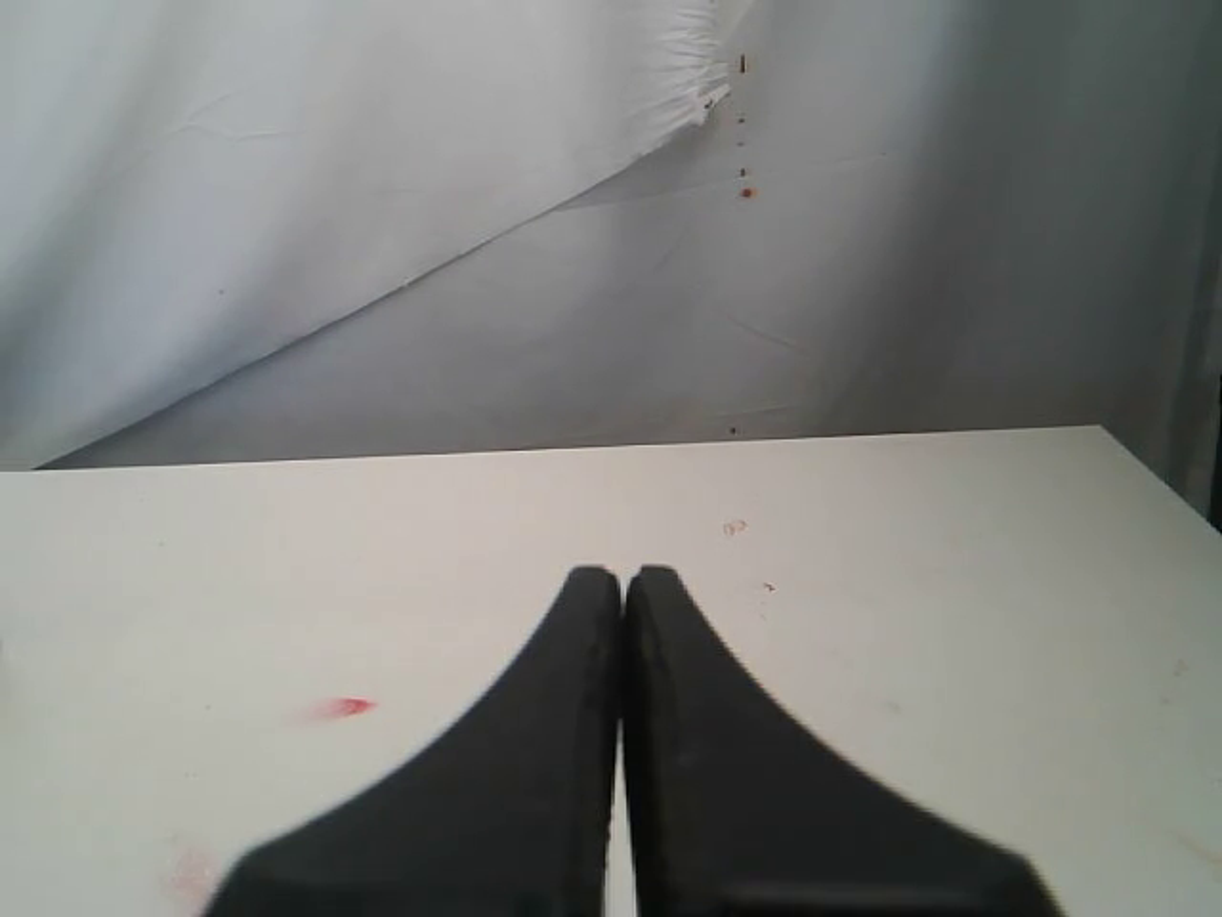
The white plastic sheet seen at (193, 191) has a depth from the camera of 858 mm.
